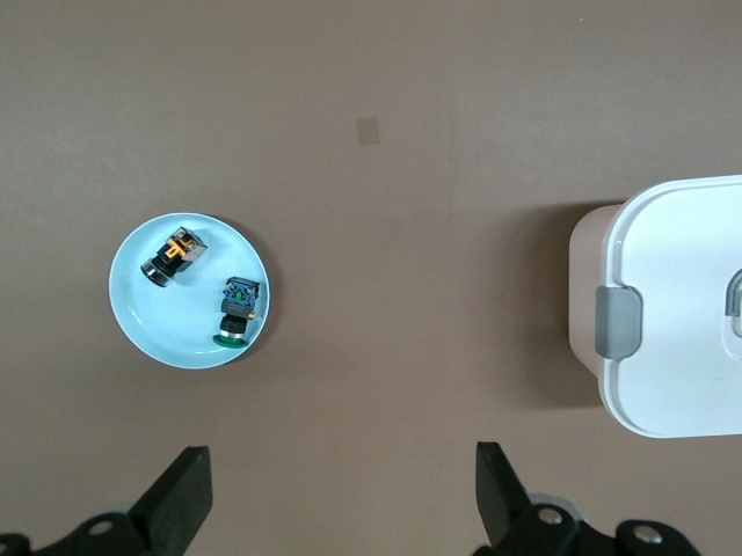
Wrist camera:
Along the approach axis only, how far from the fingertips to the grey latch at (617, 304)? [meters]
0.222 m ahead.
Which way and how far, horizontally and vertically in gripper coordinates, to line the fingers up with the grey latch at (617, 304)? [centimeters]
It's 21.8 cm right and 2.5 cm up.
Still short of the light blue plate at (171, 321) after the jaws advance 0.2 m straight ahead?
yes
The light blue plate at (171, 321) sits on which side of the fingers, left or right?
From what I can see, left.
